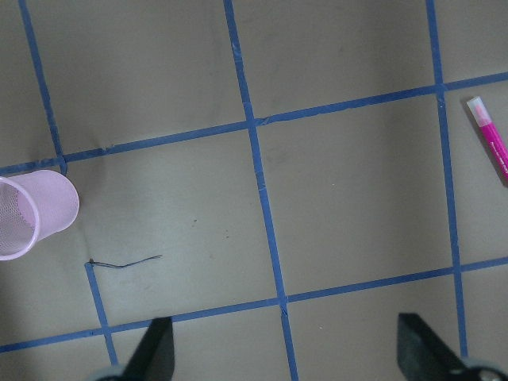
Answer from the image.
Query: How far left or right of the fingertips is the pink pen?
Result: Right: 260 millimeters.
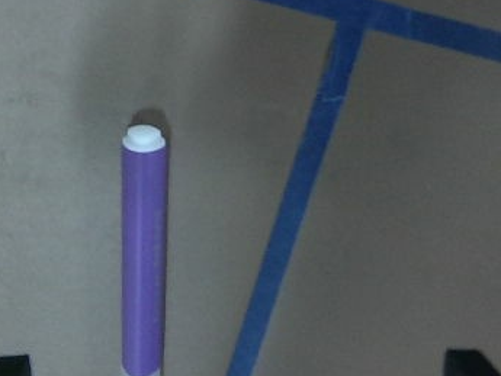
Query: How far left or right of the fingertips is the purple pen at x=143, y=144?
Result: Left: 26 millimeters.
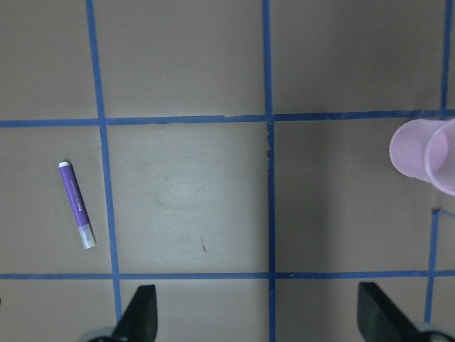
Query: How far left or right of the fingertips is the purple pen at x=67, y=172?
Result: Left: 252 millimeters.
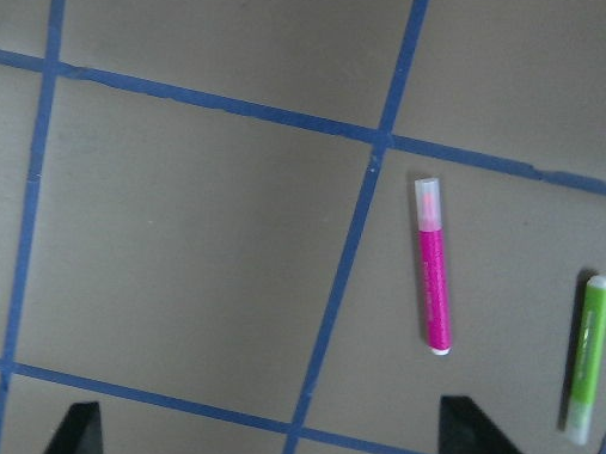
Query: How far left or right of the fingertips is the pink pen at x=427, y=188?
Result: Right: 127 millimeters.
